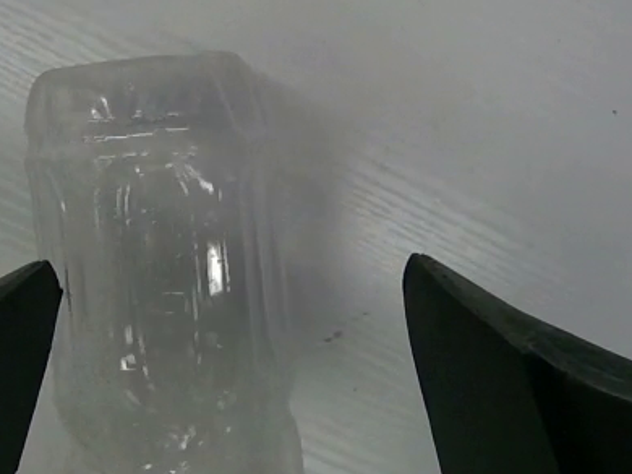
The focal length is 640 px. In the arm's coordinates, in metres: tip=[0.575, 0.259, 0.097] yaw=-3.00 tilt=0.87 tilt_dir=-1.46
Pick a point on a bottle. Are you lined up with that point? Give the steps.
Bottle: pixel (149, 169)
Going straight down, the gripper lands at: (229, 244)
Offset right in the image ≈ -0.025 m
Offset up in the image ≈ 0.025 m
Image right, in the arm's axes = (cos(yaw), sin(yaw)) = (cos(-3.00), sin(-3.00)) = (-0.990, -0.141)
Image up, in the arm's axes = (-sin(yaw), cos(yaw)) = (0.141, -0.990)
Move = offset right · image right + offset up · image up = -0.025 · (-0.990, -0.141) + 0.025 · (0.141, -0.990) = (0.028, -0.021) m
New position = tip + move = (0.575, 0.259) + (0.028, -0.021) = (0.603, 0.238) m
Distance to move = √(0.028² + (-0.021)²) = 0.035 m
Lined up (within 0.02 m)? 0.035 ≥ 0.02, so no
